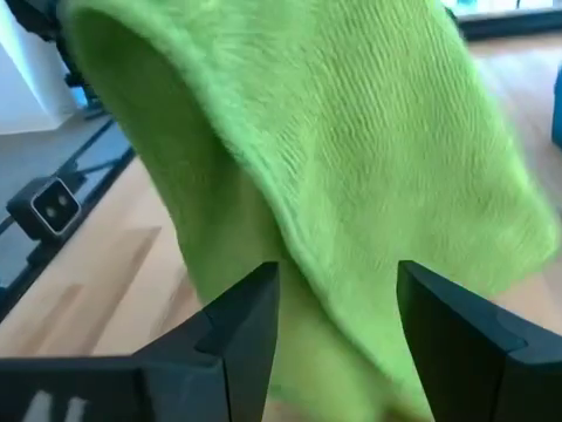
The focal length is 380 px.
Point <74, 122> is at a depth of 2739 mm.
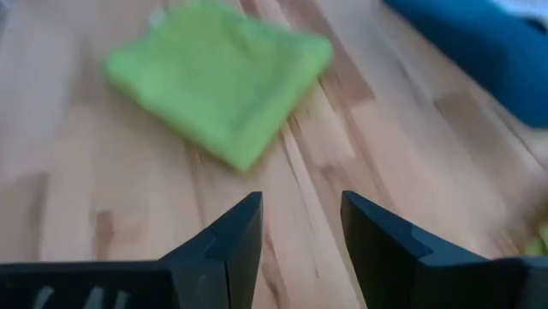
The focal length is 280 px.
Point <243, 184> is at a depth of 229 mm.
